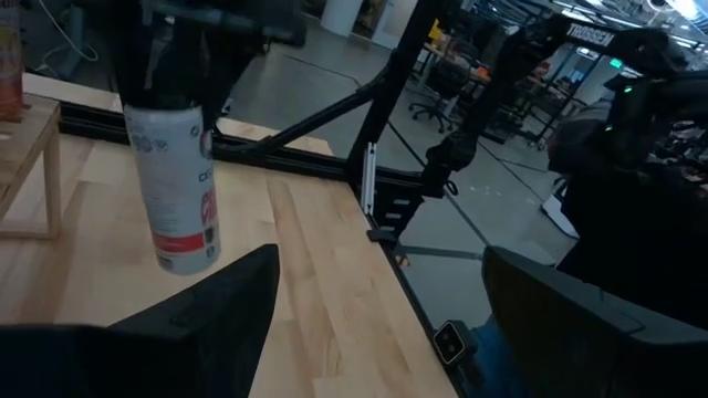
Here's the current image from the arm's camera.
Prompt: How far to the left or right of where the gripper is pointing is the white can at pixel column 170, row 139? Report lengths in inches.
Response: Left: 5.5 inches

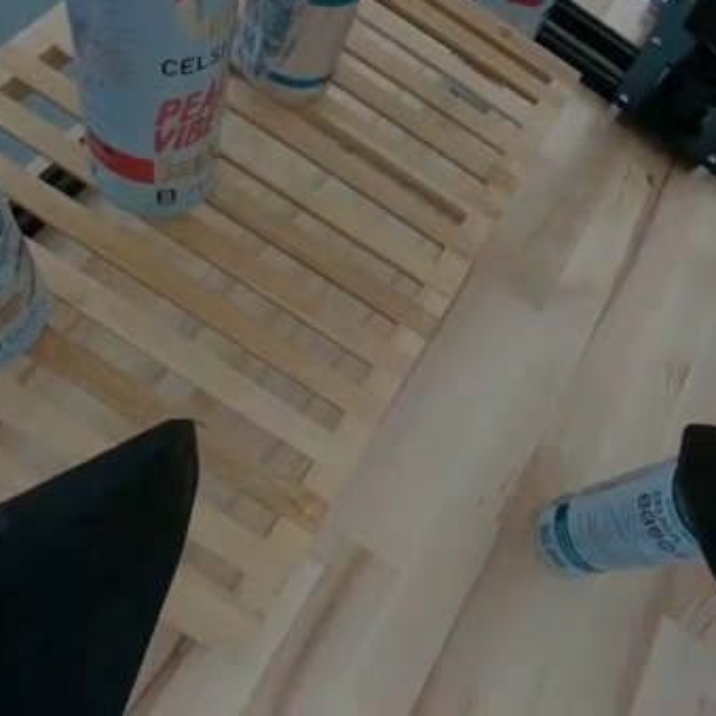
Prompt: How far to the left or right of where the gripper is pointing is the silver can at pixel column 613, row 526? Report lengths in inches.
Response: Right: 4.7 inches

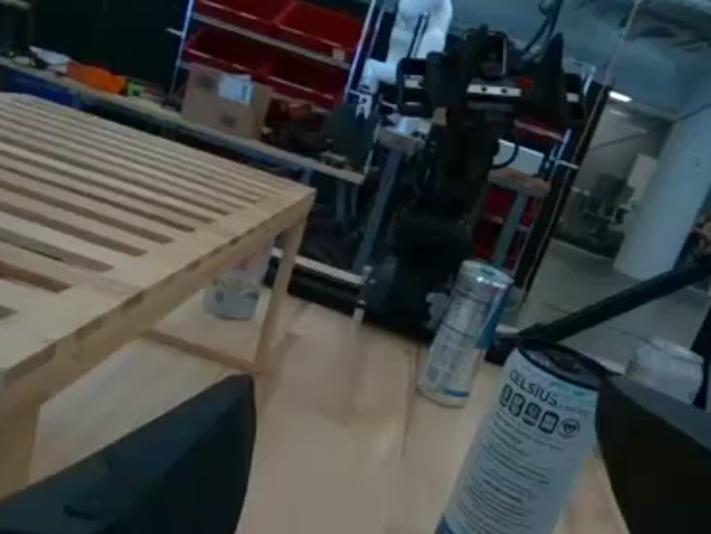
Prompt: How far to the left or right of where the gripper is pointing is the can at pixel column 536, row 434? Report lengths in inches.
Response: Right: 2.5 inches

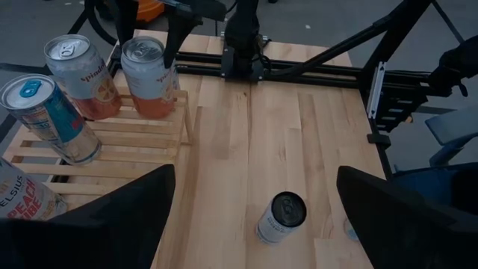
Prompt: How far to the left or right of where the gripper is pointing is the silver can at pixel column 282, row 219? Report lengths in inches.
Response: Right: 2.0 inches

